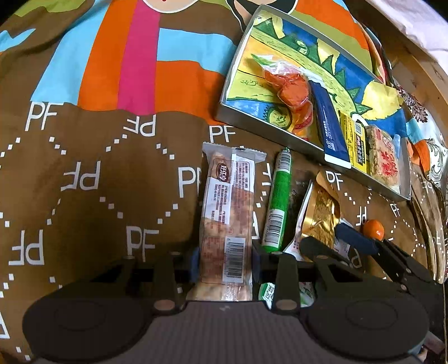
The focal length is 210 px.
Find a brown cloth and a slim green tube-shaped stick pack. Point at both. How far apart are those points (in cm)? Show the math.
Brown cloth: at (92, 196), depth ≈ 12.5 cm
Slim green tube-shaped stick pack: at (277, 202), depth ≈ 19.2 cm
Offset in the image plane ≈ 14.2 cm
Depth offset = 19.2 - 12.5 = 6.7 cm
Distance = sqrt(offset in the image plane^2 + depth offset^2) = sqrt(14.2^2 + 6.7^2) = 15.7 cm
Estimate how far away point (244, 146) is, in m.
0.216
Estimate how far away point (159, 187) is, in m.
0.158
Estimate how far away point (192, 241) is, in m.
0.155
